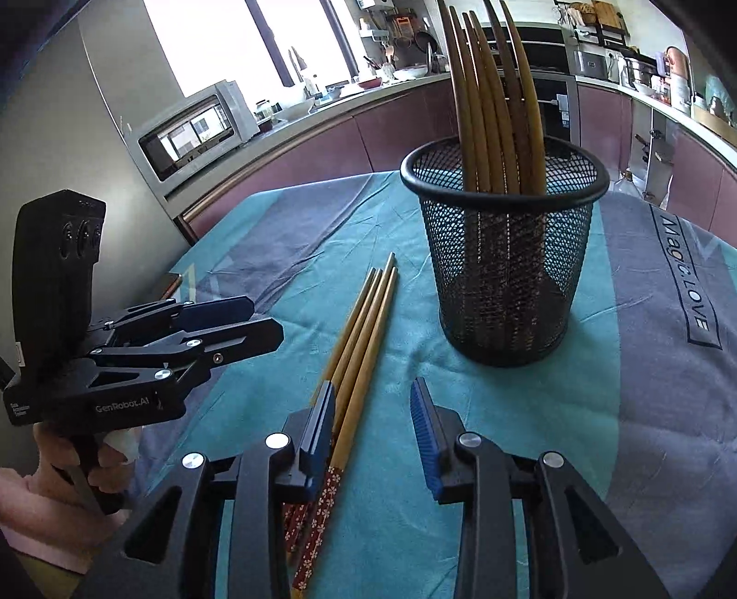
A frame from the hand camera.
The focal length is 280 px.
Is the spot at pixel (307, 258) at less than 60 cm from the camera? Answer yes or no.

yes

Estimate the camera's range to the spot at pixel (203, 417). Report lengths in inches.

It's about 6.6 in away.

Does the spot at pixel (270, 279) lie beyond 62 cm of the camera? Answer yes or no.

no

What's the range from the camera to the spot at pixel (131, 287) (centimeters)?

Its depth is about 39.6 cm.

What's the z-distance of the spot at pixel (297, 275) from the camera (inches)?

The spot at pixel (297, 275) sits about 9.5 in away.

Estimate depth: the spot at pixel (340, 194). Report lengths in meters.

Estimated at 0.322 m.

